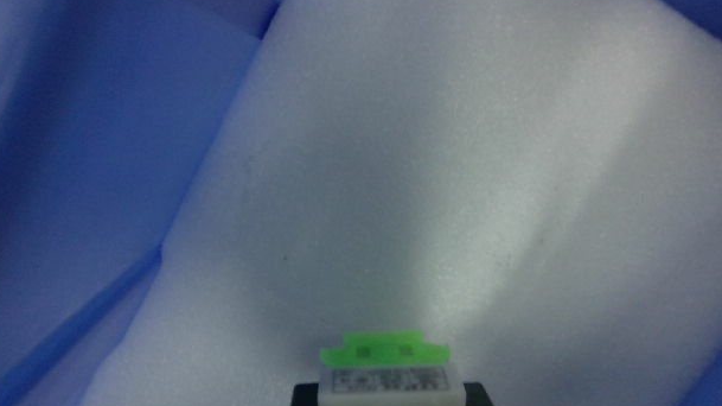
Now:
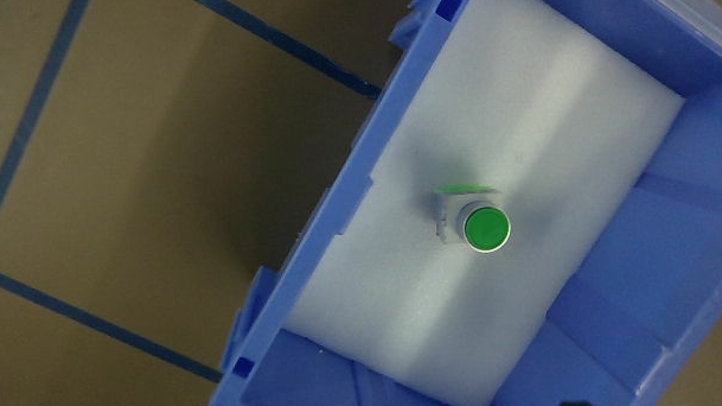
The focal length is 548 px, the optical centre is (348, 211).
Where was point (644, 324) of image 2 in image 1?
out of view
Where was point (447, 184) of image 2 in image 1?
[356, 317]
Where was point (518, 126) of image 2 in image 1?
[500, 200]
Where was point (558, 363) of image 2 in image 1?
out of view
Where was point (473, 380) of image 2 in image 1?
out of view
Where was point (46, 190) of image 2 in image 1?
out of view
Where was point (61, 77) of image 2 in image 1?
out of view
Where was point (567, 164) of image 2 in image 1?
[604, 274]
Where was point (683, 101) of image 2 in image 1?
out of view
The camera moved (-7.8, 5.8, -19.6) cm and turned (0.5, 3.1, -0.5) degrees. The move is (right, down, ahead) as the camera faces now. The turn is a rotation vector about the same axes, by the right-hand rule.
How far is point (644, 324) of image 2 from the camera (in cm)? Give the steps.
Match in image 1: out of view, so can't triangulate
Depth by eye ≈ 33.2 cm
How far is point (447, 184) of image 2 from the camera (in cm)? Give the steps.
Match in image 1: (356, 317)
Lens distortion: small
Corrected for the turn = (356, 317) rotated by (-0.5, -3.1, 0.5) degrees = (325, 322)
Disparity in y = 322 - 184 = 138 px
Pixels from centre = 322 - 211 = 111 px
Depth = (focal length * move down - pixels from centre * move ahead) / disparity = (548 * 5.8 - 111 * (-19.6)) / 138 = (3178.4 - (-2175.6)) / 138 = 5354 / 138 = 38.8 cm
